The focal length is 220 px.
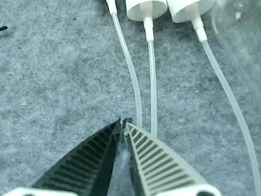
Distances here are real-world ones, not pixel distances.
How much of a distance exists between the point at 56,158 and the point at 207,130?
0.310ft

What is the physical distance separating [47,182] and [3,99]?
0.092 metres

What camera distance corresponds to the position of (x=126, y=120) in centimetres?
13.7

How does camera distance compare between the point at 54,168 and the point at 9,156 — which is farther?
the point at 9,156

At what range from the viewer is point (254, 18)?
0.417 ft

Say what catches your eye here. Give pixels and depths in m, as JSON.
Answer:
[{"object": "bottle", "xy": [252, 34], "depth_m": 0.127}, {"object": "carpet", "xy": [42, 89], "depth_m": 0.147}]

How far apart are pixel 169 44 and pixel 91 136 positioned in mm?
70

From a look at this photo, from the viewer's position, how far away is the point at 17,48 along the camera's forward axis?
15.2 centimetres

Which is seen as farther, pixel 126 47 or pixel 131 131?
pixel 126 47

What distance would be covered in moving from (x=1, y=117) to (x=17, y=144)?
0.022 metres

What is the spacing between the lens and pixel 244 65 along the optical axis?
12.7cm

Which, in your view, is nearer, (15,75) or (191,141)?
(191,141)

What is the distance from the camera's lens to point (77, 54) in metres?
0.144

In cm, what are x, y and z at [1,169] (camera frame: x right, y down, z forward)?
(-8.6, 4.8, 15.0)

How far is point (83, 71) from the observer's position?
0.143 m

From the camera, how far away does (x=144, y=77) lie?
137 mm

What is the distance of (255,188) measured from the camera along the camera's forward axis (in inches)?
4.90

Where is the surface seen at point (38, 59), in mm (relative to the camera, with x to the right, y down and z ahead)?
(-61, -26, 149)
